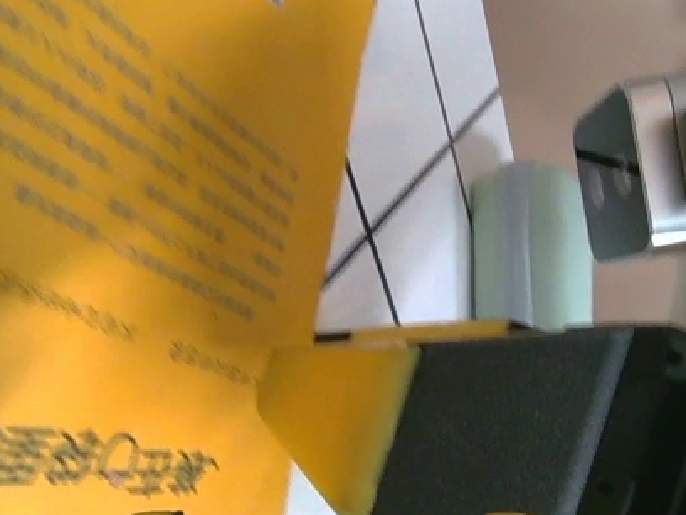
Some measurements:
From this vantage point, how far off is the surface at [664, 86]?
I'd say 6.1 inches.
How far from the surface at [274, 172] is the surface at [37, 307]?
That's roughly 3.1 inches.
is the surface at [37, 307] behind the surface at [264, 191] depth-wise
no
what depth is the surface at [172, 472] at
Its depth is about 5.5 inches.
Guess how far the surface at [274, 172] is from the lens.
7.0 inches.
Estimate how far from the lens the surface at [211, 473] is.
The surface at [211, 473] sits about 5.9 inches away.
